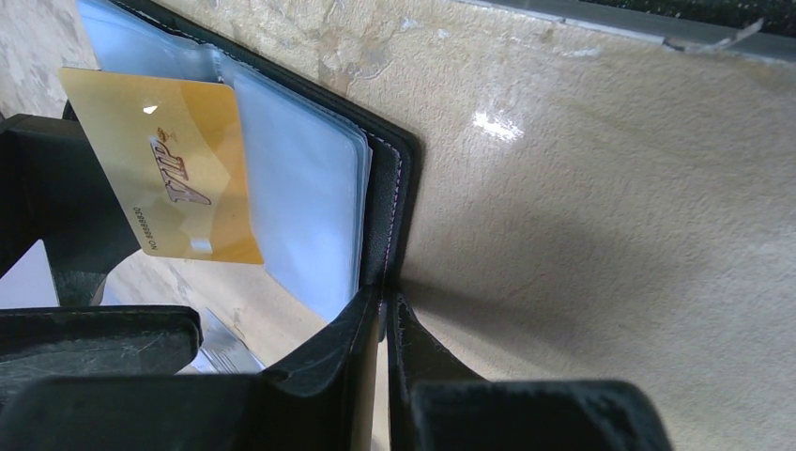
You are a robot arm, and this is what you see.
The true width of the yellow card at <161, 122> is 53 mm.
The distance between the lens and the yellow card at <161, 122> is 138 mm.
